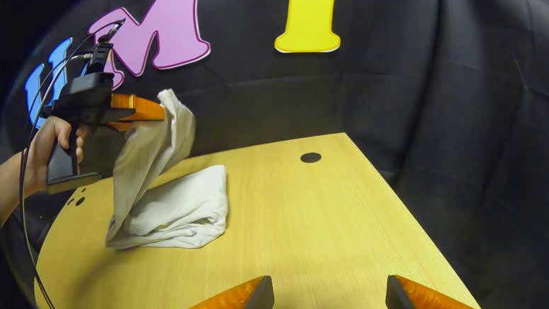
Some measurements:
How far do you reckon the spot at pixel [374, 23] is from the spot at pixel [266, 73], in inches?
12.9

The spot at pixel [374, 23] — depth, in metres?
0.475

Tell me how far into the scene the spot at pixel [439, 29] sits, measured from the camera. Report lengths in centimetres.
41.4

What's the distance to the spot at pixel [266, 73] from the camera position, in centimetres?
56.5

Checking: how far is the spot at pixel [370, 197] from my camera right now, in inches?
16.2

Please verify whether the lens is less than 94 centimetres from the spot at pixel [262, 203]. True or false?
True.

